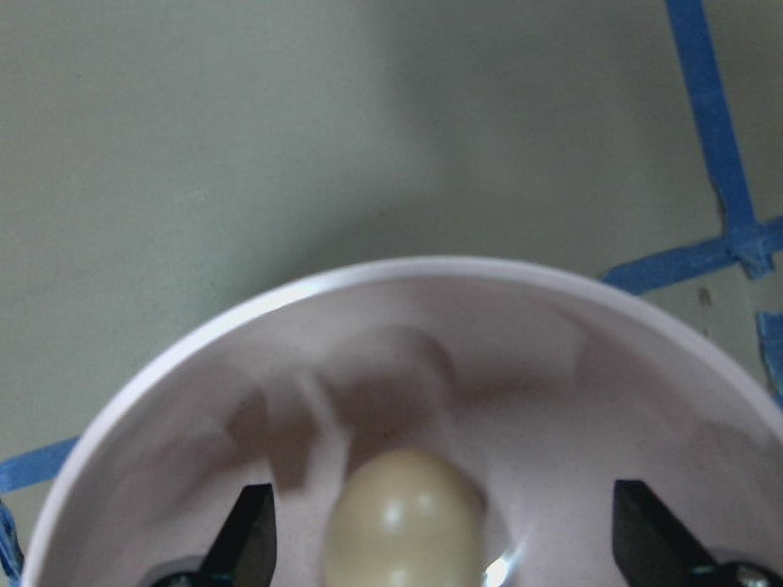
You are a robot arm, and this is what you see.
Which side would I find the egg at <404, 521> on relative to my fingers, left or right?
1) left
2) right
1
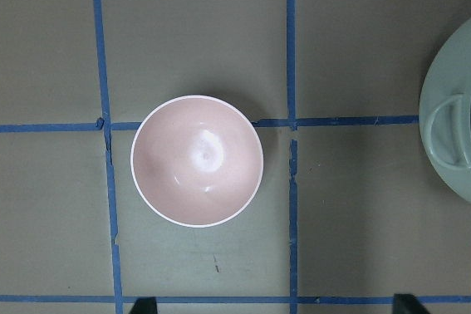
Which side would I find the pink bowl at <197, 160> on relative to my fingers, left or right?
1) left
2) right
1
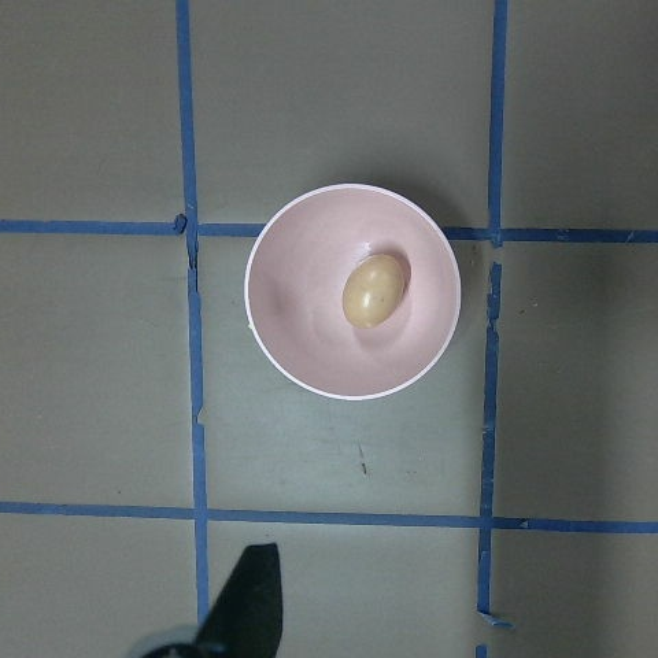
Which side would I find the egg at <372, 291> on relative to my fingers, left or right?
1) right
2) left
2
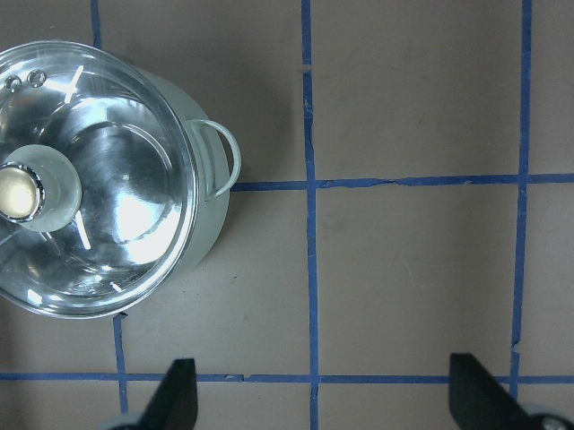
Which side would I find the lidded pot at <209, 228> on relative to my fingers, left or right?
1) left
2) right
1
